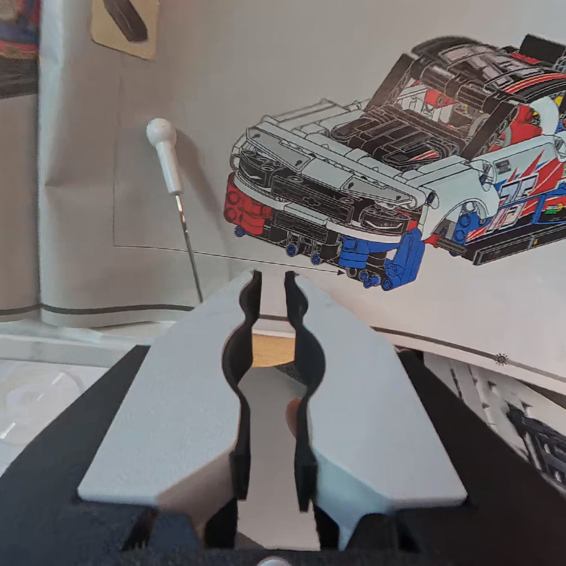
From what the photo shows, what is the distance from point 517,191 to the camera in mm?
177

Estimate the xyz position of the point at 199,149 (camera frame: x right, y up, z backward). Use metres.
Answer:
(-0.032, 0.049, -0.150)

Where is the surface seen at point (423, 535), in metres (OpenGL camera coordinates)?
(0.021, -0.038, -0.057)

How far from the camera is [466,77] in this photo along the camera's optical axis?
0.167m

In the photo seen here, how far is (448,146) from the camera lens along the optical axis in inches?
6.93

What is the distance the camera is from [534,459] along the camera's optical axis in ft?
0.723

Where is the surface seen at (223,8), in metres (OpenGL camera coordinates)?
(-0.020, 0.092, -0.138)

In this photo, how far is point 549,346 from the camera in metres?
0.183

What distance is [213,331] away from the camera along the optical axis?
0.100 m

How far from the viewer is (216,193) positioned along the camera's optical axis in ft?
0.518

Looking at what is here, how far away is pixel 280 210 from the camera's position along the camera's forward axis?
169mm

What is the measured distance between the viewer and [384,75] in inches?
6.40
